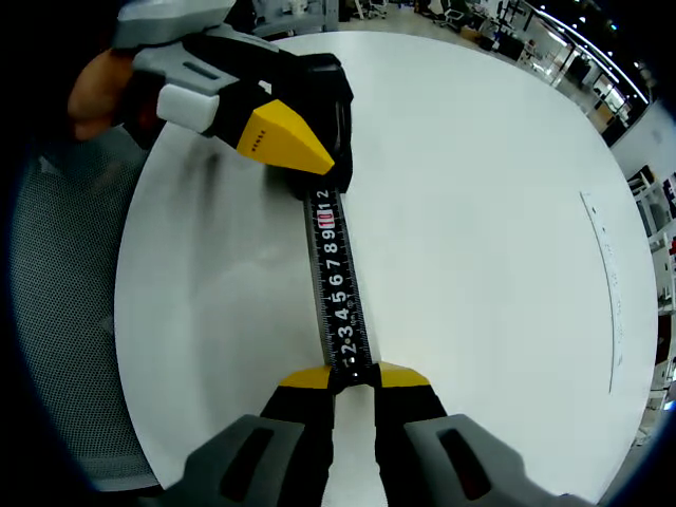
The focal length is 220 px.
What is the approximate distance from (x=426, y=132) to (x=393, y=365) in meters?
0.200

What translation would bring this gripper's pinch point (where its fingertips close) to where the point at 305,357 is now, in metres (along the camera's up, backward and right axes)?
(0.002, -0.001, -0.028)

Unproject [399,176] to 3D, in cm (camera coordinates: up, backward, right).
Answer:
(6.5, -16.4, 4.2)

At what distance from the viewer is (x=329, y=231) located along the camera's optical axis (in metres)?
0.125

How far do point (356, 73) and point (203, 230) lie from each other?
25.9 cm

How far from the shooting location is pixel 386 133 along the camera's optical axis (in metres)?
0.178

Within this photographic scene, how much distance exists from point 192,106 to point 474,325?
20.8 cm

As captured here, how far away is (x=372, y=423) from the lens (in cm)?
11.5

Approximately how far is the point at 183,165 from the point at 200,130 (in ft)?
0.451

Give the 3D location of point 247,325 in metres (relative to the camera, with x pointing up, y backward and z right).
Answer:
(-0.043, -0.132, -0.064)

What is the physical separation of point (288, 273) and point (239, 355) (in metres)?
0.065

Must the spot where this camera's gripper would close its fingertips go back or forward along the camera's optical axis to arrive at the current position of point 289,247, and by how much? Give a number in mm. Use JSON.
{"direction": "forward", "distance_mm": 21}

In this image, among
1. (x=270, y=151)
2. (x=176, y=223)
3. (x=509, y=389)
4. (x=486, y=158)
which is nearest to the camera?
(x=270, y=151)

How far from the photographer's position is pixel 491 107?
209mm

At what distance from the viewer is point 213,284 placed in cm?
13.9

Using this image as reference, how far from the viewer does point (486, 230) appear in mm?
152

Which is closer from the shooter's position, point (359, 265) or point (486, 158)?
point (359, 265)

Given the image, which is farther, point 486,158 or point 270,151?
point 486,158

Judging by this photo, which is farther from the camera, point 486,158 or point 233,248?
point 486,158

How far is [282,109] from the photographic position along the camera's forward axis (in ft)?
0.290

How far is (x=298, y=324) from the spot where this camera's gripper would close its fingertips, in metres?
0.040

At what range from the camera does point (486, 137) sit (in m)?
0.186

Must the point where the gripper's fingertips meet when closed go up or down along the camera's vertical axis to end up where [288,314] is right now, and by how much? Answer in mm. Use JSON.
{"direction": "up", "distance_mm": 28}

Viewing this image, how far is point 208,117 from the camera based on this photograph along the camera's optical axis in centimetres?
7.5

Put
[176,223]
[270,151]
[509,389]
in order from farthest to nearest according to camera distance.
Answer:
[176,223], [509,389], [270,151]

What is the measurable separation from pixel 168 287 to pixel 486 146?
327 millimetres

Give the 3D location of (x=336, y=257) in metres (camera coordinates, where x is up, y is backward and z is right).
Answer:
(0.001, -0.122, -0.005)
